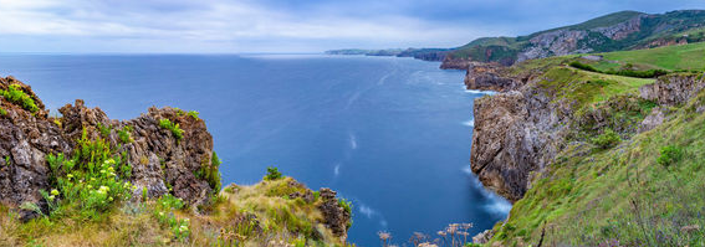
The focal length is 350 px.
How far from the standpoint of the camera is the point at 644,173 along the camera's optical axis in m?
12.2

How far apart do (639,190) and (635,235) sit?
563 centimetres

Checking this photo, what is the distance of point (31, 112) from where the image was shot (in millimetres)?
7040

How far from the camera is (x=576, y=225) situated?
32.5 ft

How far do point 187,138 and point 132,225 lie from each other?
716 cm

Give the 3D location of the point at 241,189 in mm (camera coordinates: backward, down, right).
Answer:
(-16353, 3031, -5060)

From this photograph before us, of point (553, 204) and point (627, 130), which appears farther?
point (627, 130)

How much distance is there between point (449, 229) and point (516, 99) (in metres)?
43.9

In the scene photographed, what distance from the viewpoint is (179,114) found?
1260 centimetres

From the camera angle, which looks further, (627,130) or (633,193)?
(627,130)

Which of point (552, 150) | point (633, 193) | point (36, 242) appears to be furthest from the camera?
point (552, 150)

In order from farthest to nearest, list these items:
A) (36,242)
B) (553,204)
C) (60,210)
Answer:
1. (553,204)
2. (60,210)
3. (36,242)

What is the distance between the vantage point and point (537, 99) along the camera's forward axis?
43.9 metres

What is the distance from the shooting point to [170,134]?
11.2m

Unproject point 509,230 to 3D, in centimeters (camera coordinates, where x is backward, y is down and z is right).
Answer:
(-1582, 484, 713)

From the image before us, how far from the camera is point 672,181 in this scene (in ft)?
33.9

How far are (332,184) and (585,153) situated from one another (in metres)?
28.9

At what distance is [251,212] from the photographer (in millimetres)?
10283

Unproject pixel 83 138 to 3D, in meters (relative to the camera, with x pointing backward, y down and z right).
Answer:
(-7.08, 0.29, -5.29)

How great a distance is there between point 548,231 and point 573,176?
28.3 ft

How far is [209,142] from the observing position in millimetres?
12956

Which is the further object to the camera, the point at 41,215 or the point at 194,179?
the point at 194,179

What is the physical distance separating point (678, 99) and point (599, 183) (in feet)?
52.7
